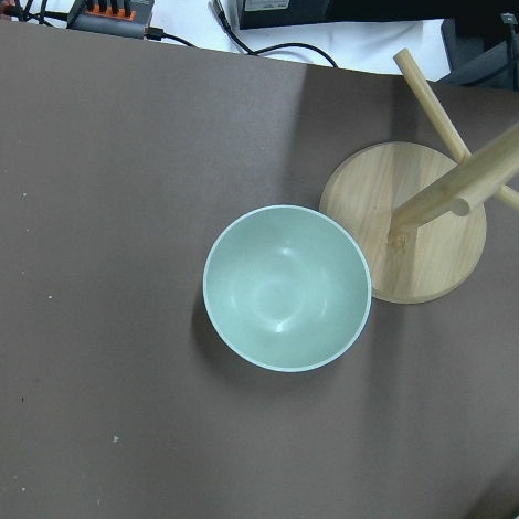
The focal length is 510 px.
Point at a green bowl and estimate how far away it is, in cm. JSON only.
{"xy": [287, 284], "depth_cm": 45.0}
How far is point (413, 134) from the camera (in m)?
0.489
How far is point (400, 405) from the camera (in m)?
0.441
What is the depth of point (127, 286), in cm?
46.6
